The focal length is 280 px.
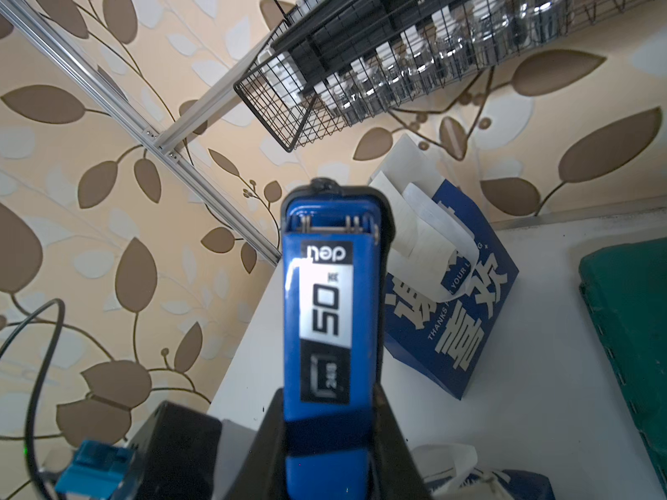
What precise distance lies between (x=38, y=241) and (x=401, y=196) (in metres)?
0.66

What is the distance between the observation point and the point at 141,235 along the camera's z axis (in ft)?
2.08

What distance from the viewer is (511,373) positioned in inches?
14.46

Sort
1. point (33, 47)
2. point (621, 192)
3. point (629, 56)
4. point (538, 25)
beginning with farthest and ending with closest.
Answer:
point (33, 47) → point (621, 192) → point (629, 56) → point (538, 25)

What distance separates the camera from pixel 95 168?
576 millimetres

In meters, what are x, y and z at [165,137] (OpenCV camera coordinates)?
(-0.382, -0.239, 0.615)

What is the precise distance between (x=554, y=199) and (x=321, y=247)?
53.9 centimetres

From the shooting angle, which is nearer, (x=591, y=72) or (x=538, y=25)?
(x=538, y=25)

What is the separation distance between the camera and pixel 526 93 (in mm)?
366

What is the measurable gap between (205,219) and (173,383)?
38.9 cm

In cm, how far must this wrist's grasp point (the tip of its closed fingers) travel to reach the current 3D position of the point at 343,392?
3.5

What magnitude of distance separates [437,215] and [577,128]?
0.742ft

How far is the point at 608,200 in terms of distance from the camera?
43.6 cm

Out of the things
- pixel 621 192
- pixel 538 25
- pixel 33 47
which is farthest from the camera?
pixel 33 47

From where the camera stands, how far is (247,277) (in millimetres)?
844

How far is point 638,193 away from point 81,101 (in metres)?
1.01

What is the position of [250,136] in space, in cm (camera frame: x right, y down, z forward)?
(-17.1, -21.9, 56.5)

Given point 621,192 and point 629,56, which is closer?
point 629,56

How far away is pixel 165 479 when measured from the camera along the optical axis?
0.10 metres

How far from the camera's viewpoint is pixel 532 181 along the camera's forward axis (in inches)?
17.70

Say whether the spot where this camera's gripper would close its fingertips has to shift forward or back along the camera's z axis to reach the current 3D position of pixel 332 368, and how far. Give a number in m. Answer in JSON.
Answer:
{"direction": "back", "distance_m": 0.030}

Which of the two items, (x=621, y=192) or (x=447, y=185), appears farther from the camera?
(x=621, y=192)

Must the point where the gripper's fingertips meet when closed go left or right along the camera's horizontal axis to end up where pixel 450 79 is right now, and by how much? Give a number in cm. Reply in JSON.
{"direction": "right", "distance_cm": 9.8}

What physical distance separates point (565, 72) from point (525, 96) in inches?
1.65

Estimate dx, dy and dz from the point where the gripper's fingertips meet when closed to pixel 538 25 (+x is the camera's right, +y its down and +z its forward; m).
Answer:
(0.138, -0.187, 0.092)

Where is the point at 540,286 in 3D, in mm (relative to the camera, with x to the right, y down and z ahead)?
(287, 48, 405)

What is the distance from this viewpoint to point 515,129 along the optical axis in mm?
402
